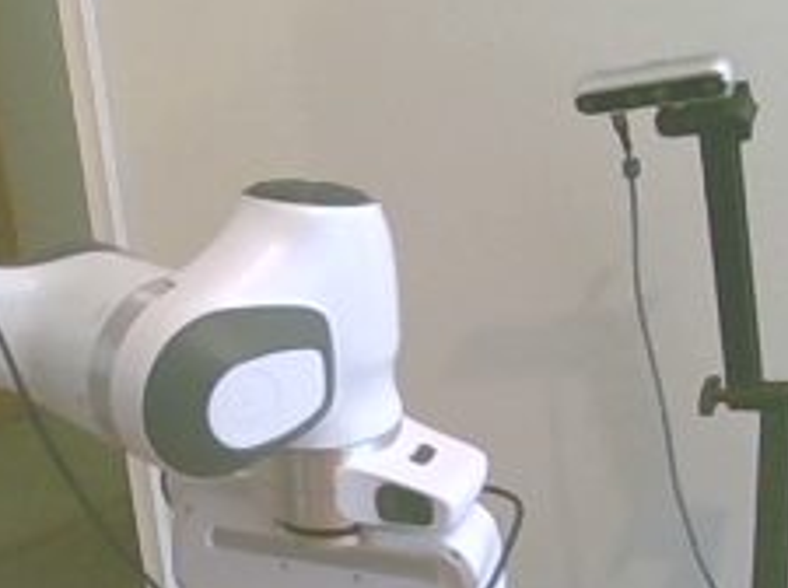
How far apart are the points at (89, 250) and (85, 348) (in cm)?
8.1
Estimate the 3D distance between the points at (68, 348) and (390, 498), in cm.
18.5
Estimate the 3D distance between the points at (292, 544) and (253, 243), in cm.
19.6
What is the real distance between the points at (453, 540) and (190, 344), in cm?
19.0
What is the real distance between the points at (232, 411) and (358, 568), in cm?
16.8
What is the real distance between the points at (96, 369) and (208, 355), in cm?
6.5
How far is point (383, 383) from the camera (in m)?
0.722
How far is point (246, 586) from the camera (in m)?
0.815
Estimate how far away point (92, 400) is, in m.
0.679
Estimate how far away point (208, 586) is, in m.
0.829
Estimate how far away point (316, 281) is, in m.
0.673
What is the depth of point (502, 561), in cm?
75.8
